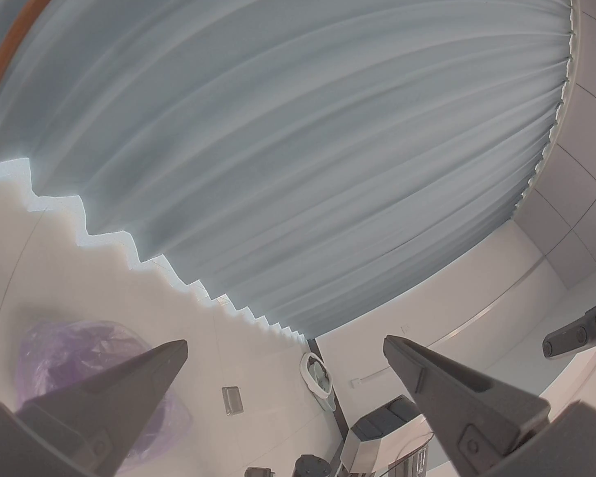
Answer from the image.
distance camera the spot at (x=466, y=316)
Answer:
165.5 cm
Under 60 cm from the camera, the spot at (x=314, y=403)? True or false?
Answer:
false
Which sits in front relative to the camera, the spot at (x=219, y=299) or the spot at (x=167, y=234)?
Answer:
the spot at (x=167, y=234)
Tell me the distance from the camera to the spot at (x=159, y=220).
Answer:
58.7 cm
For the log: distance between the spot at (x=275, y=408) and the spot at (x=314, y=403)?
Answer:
63.7 cm
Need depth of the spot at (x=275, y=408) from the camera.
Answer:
93.9 cm
